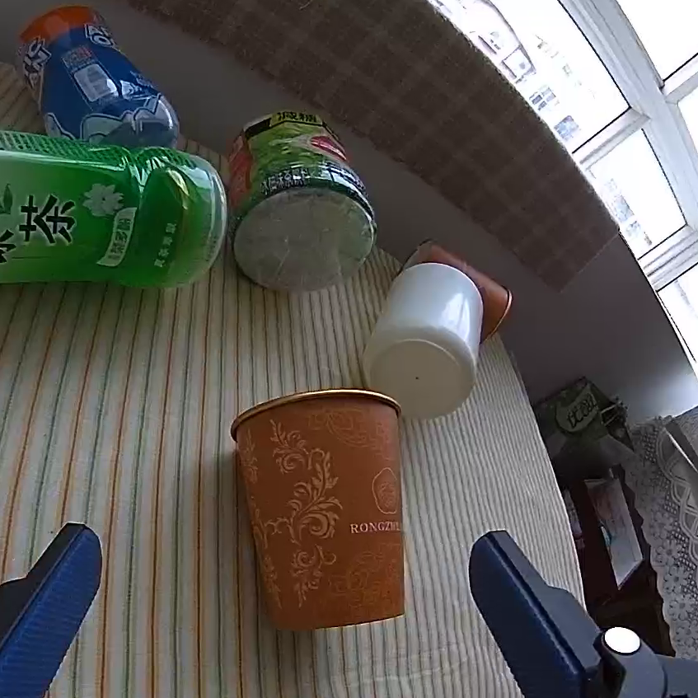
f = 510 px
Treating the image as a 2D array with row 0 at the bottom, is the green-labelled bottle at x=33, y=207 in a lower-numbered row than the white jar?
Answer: no
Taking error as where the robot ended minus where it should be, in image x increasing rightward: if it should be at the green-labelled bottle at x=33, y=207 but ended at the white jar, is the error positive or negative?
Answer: positive
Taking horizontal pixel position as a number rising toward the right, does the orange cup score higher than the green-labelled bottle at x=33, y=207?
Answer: yes
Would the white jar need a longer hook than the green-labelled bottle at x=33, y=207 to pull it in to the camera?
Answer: yes
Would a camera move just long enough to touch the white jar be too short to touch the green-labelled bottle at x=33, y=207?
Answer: no
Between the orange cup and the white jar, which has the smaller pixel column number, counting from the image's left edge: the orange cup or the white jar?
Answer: the orange cup
